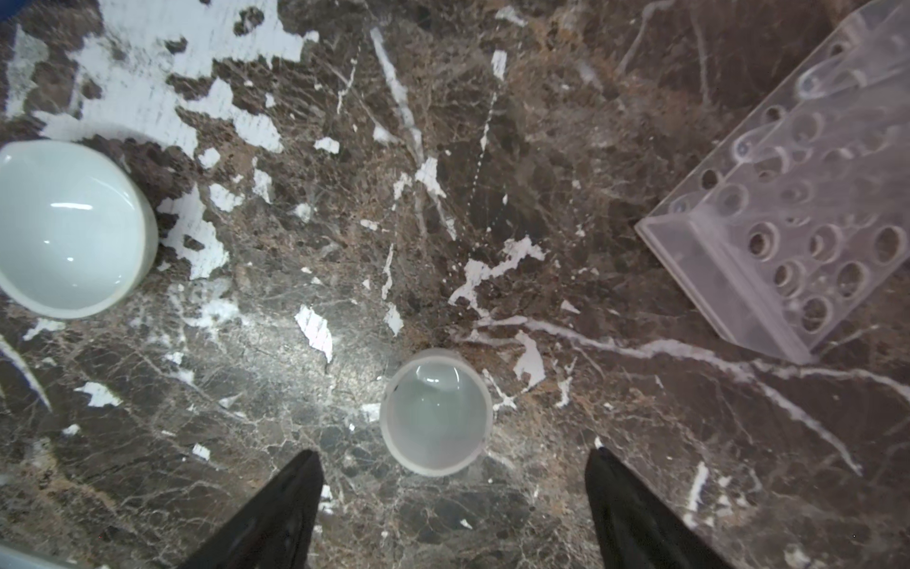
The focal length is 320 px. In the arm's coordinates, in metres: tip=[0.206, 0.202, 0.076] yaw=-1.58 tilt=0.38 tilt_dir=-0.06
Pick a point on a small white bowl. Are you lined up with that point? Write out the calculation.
Small white bowl: pixel (77, 218)
Spot straight below the gripper: (445, 382)
Gap right in the picture ≈ -0.153 m
Gap up in the picture ≈ 0.073 m
Picture right, in the arm's axes = (cos(yaw), sin(yaw)) = (cos(-1.58), sin(-1.58)) = (-0.009, -1.000)
Picture up, in the arm's axes = (-sin(yaw), cos(yaw)) = (1.000, -0.009)
Move = gap right × picture right + gap up × picture up = -0.153 × (-0.009, -1.000) + 0.073 × (1.000, -0.009) = (0.074, 0.152) m
New position = tip + move = (0.206, 0.202) + (0.074, 0.152) = (0.280, 0.354) m
Distance to move = √(0.074² + 0.152²) = 0.169 m
Lined up (within 0.02 m)? 0.169 ≥ 0.02, so no
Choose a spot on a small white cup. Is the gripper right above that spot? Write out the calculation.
Small white cup: pixel (437, 404)
Spot straight below the gripper: (445, 382)
Gap right in the picture ≈ -0.004 m
Gap up in the picture ≈ -0.010 m
Picture right, in the arm's axes = (cos(yaw), sin(yaw)) = (cos(-1.58), sin(-1.58)) = (-0.009, -1.000)
Picture up, in the arm's axes = (-sin(yaw), cos(yaw)) = (1.000, -0.009)
Move = gap right × picture right + gap up × picture up = -0.004 × (-0.009, -1.000) + (-0.010) × (1.000, -0.009) = (-0.010, 0.004) m
New position = tip + move = (0.206, 0.202) + (-0.010, 0.004) = (0.196, 0.206) m
Distance to move = √((-0.010)² + 0.004²) = 0.011 m
Lined up (within 0.02 m)? 0.011 < 0.02, so yes
